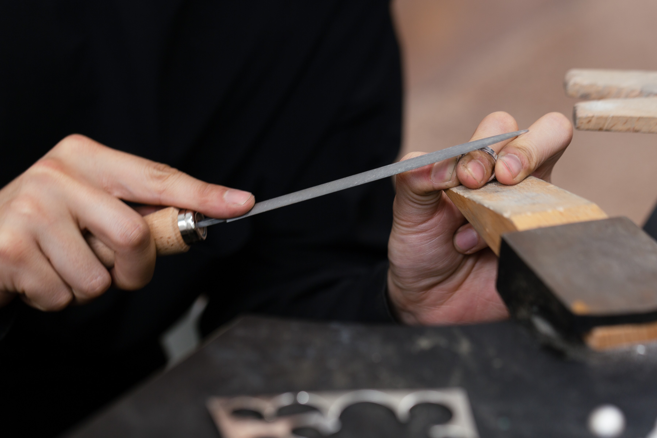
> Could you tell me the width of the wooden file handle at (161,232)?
2.0 centimeters
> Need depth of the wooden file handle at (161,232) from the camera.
31.0 centimeters
